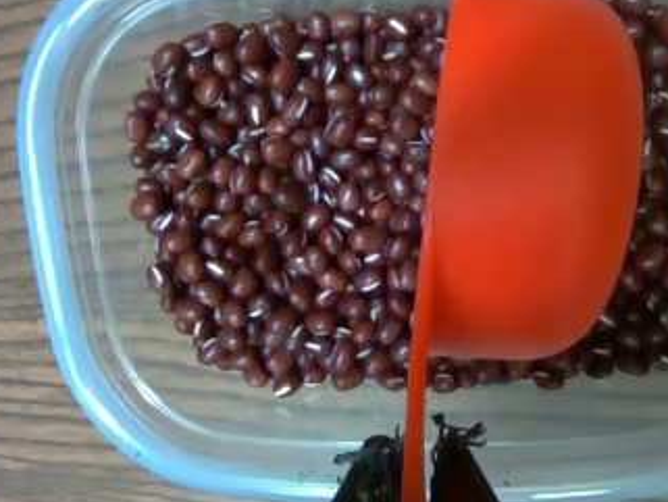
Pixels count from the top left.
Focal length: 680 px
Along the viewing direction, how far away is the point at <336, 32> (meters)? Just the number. 0.153
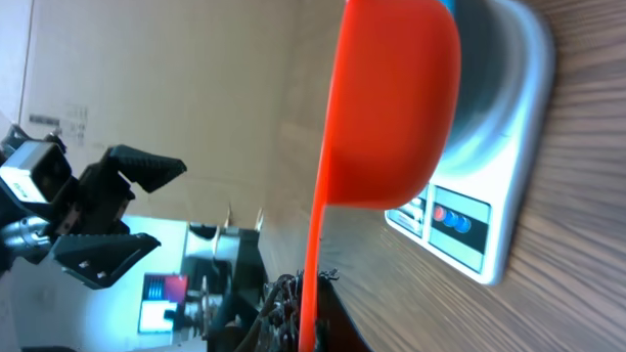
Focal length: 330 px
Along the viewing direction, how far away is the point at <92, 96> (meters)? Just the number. 0.855
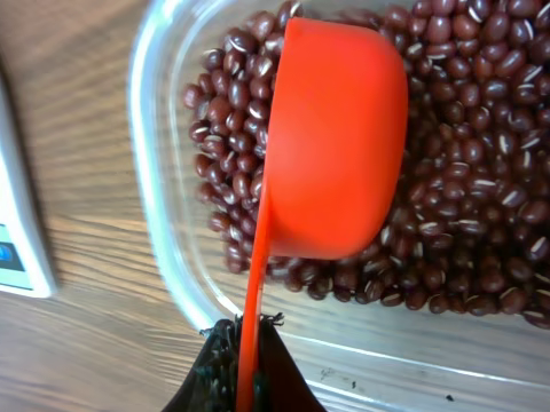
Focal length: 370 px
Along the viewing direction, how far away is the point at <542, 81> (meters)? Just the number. 0.098
